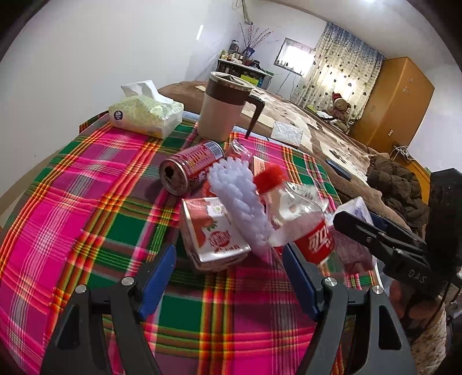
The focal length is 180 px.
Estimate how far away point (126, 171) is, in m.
0.217
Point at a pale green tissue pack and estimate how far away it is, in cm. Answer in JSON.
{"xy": [145, 115], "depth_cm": 26.3}
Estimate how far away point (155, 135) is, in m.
0.287
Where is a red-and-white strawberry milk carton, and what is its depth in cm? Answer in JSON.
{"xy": [210, 230], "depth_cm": 15.7}
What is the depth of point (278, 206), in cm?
14.3
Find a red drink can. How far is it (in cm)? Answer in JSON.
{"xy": [188, 167], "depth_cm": 19.4}
